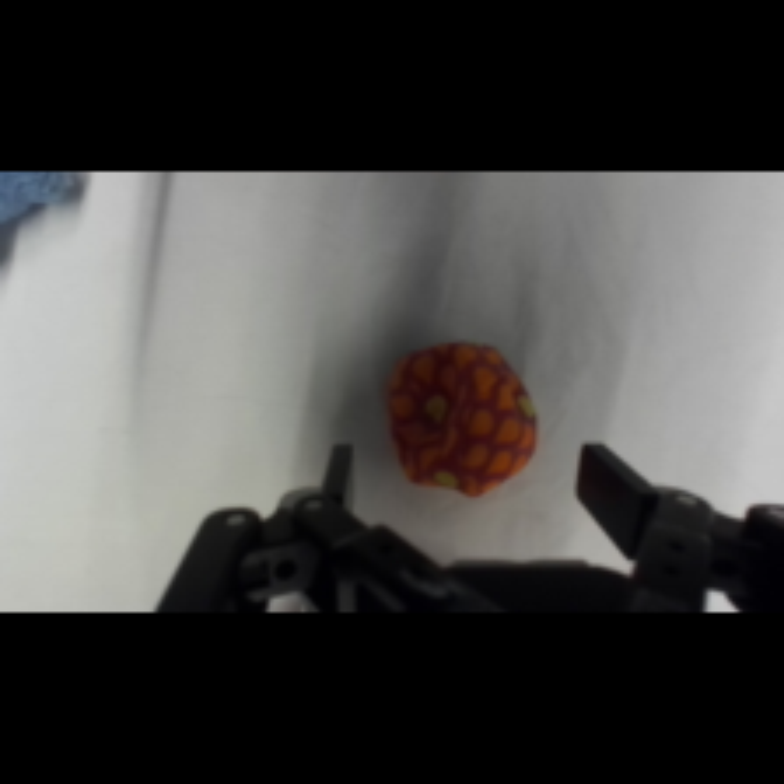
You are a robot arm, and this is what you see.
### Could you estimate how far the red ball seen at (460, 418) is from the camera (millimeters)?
About 164 millimeters.

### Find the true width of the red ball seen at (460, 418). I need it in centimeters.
About 6.0 centimeters.

